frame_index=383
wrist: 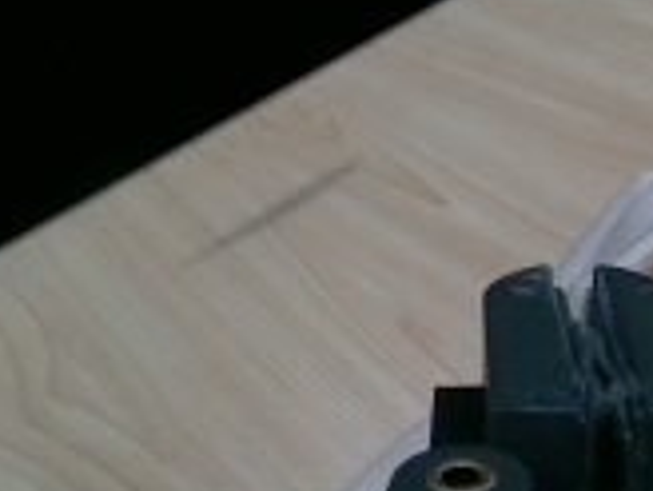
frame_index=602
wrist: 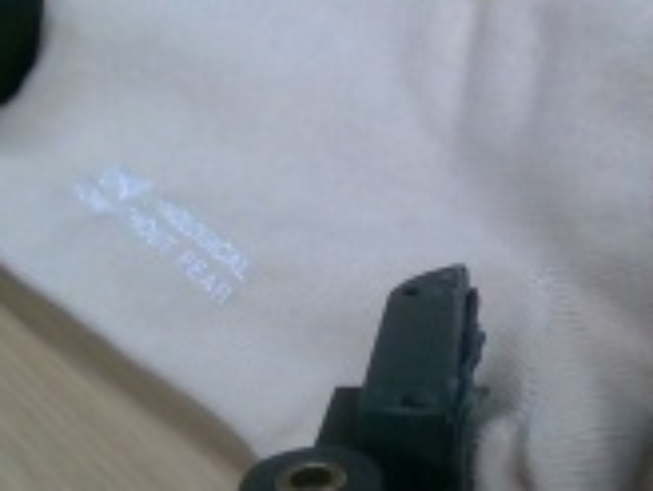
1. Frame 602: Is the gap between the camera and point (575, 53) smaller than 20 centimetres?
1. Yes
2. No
1
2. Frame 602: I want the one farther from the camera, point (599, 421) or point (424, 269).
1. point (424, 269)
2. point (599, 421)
1
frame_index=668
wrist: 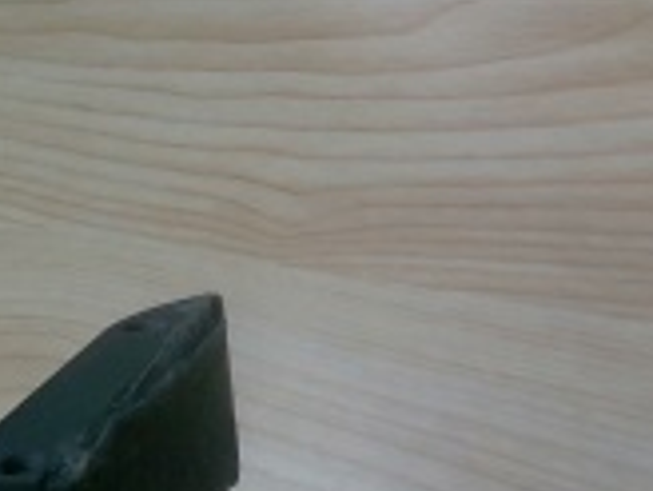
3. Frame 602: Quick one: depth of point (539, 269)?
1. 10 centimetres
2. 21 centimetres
1
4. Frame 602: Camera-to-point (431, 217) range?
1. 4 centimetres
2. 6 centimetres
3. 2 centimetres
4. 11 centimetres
4
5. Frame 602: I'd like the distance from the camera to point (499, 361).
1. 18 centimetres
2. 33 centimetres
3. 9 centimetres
3
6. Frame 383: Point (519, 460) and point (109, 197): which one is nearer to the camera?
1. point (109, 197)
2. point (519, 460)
2
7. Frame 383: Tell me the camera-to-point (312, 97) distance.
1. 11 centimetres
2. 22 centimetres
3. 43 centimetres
3
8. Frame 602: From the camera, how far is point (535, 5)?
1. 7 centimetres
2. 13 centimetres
2
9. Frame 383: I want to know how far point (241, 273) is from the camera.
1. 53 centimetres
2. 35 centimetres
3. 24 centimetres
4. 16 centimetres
2
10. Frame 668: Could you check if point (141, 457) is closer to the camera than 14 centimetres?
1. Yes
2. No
1
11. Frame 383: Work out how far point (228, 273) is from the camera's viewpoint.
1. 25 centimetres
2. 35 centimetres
2
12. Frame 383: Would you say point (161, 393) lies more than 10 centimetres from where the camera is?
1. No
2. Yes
2
